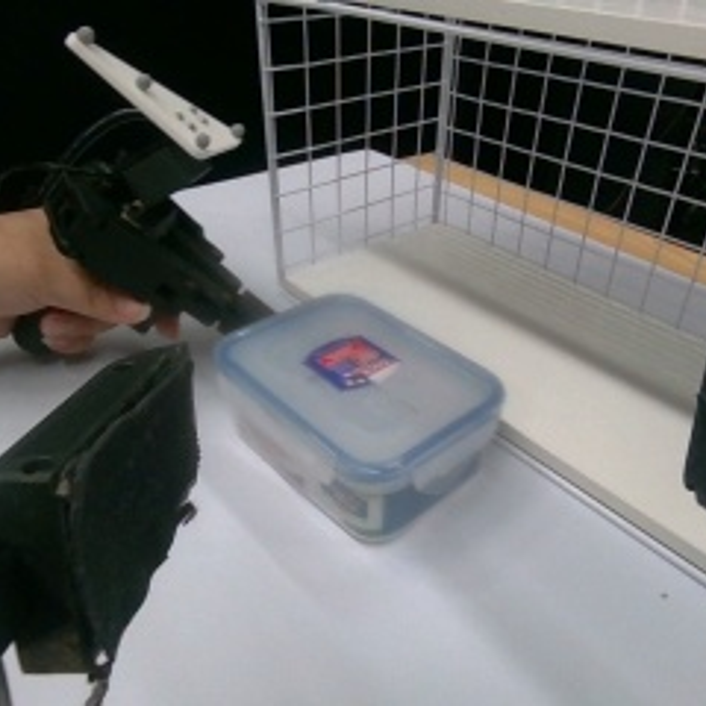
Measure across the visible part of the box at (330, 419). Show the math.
Real size ≈ 9.7 cm
Endpoints: (282, 476), (411, 327)
Apparent size = sqrt((411 - 282)^2 + (476 - 327)^2) = 197 px
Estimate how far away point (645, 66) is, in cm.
22.1
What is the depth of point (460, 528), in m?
0.284
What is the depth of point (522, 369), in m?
0.362
